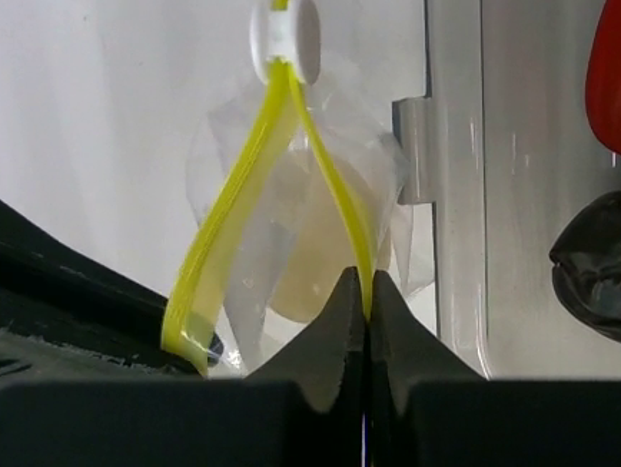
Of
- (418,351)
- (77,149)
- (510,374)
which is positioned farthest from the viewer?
(77,149)

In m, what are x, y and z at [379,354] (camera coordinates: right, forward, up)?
(0.011, 0.090, -0.019)

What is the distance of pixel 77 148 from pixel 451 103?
1.330ft

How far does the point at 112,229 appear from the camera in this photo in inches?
19.10

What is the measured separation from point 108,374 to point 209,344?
22 mm

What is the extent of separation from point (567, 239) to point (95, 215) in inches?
16.24

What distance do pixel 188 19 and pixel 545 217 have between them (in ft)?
0.846

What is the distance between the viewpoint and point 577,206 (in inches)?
9.05

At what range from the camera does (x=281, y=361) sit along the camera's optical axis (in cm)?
8.8

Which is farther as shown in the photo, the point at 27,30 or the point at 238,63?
the point at 27,30

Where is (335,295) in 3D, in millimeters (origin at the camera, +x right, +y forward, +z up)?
(6, 122, -13)

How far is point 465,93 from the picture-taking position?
0.164 metres

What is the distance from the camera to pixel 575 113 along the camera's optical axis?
221 millimetres

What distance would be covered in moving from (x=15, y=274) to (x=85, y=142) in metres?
0.389

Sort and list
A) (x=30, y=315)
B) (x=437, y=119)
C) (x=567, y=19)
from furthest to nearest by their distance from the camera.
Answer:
(x=567, y=19), (x=437, y=119), (x=30, y=315)

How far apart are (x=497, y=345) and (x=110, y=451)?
0.264 m

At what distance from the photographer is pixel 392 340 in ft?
0.312

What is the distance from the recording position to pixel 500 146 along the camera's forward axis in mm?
247

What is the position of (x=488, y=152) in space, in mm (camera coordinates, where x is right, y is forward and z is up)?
(83, 252, 37)

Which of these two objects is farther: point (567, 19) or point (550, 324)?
point (550, 324)

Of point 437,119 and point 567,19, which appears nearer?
point 437,119

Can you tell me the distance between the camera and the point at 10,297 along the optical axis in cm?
12.0

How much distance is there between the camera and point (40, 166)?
1.782 feet
